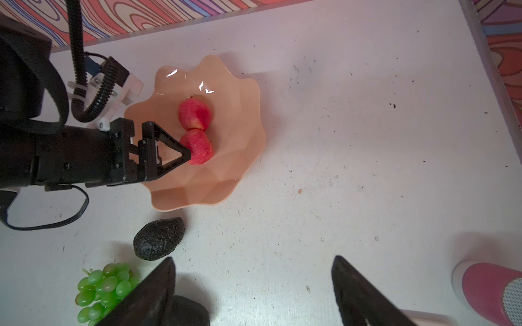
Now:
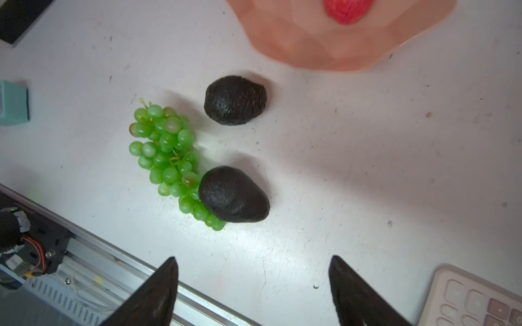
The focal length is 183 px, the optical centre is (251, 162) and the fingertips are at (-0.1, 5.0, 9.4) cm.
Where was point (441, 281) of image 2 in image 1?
out of view
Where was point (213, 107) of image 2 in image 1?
[140, 254]
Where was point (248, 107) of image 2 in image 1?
[166, 243]
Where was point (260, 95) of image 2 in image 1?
[174, 228]
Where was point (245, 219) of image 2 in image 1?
out of view
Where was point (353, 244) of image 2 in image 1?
[288, 321]
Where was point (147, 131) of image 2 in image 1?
[90, 298]
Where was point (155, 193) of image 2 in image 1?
out of view
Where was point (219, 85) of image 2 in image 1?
[139, 237]
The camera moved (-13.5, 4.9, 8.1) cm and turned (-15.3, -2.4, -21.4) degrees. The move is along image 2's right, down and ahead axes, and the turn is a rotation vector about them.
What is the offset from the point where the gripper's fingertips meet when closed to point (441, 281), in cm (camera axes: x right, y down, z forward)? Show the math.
Match in image 1: out of view, so can't triangulate
Estimated depth ≈ 20.9 cm
Right of the camera ≈ 21.8 cm
Down from the camera ≈ 12.8 cm
From the fingertips = (right, down, depth) - fingertips = (21.8, 12.8, 20.9) - (-0.1, 5.0, 9.4) = (21.9, 7.8, 11.5) cm
Would the fingertips close on that exact spot? no
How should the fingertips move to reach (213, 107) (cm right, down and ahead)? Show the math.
Match in image 1: (140, 254)
Lens distortion: small
Without the rotation = (140, 254) rotated by (15.3, 2.4, 21.4) degrees = (142, 158)
Parallax in x = 142 - 213 = -71 px
Pixels from centre = 142 - 251 = -109 px
Depth = (focal length · move right - pixels from centre · move ahead) / parallax = (183 · (-13.5) - (-109) · 8.1) / (-71) = (-2470.5 - (-882.9)) / (-71) = -1587.6 / (-71) = 22.4 cm
Right of the camera ≈ -4.6 cm
Down from the camera ≈ -6.3 cm
From the fingertips = (right, down, depth) - fingertips = (-4.6, -6.3, 22.4) - (-0.1, 5.0, 9.4) = (-4.5, -11.3, 13.0) cm
Would the fingertips close on that exact spot? no
